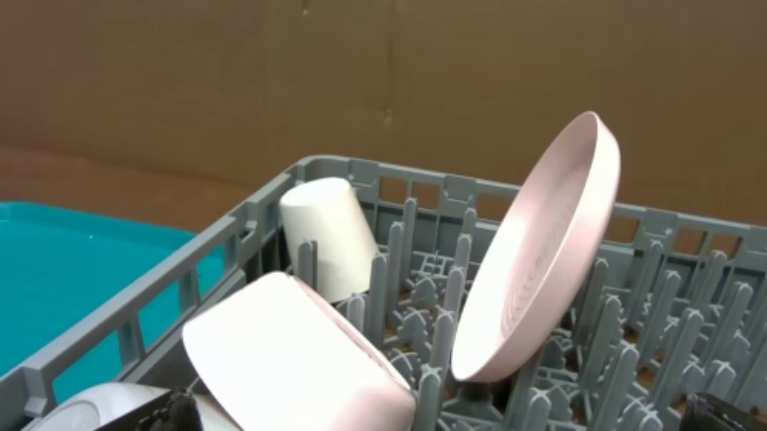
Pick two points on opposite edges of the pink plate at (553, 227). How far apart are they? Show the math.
Real size ≈ 14.9 cm
Edges: (477, 380), (604, 127)
Size in pixels = √((604 − 477)² + (380 − 127)²) = 283 px
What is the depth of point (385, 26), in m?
0.549
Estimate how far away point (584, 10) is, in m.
0.510
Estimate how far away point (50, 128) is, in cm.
67.8
